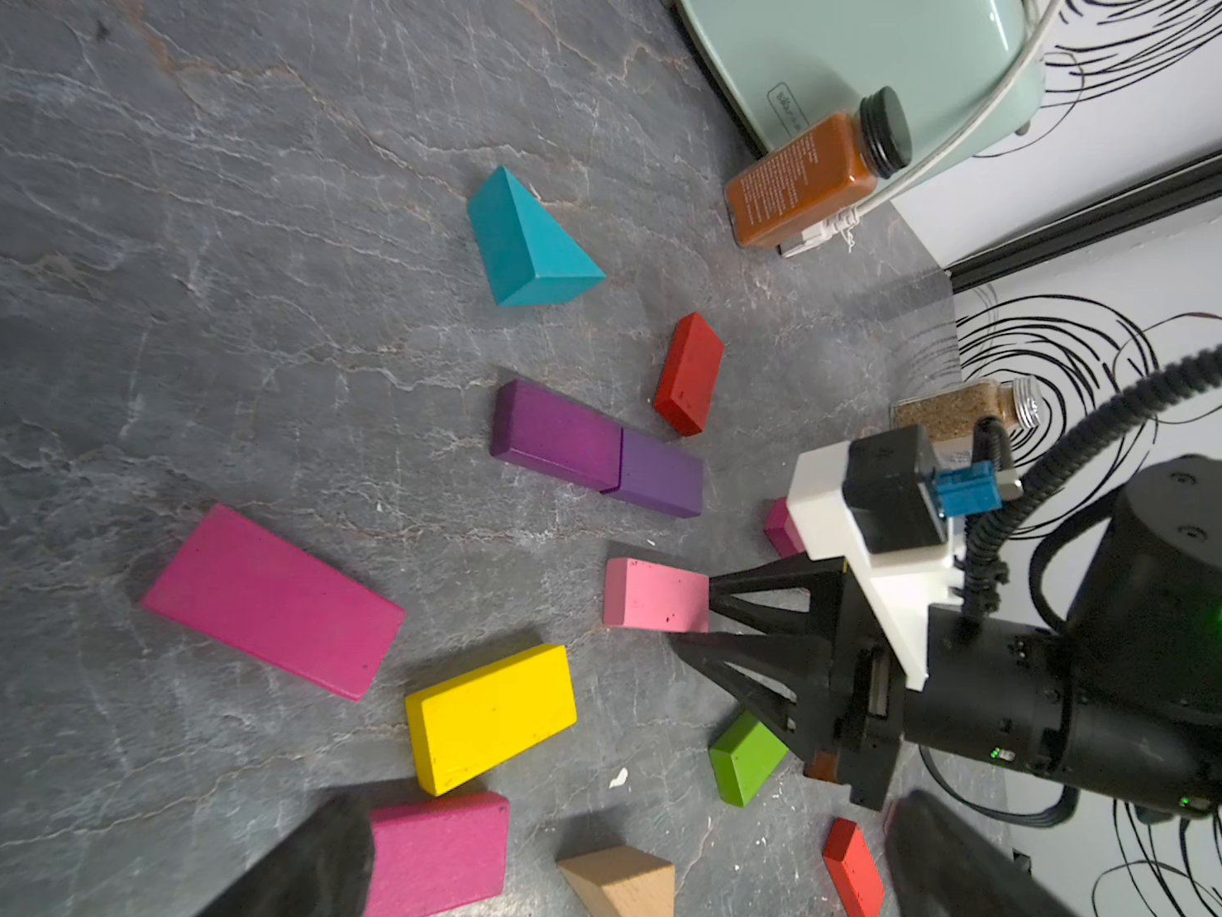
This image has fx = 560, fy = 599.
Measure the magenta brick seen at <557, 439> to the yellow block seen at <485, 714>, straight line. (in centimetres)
10.4 cm

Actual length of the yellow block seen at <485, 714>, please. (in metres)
0.060 m

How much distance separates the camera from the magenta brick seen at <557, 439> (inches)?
9.1 in

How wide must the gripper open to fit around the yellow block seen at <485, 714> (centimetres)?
3.2 cm

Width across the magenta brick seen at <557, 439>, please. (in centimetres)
3.2 cm

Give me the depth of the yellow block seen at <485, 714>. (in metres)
0.195 m

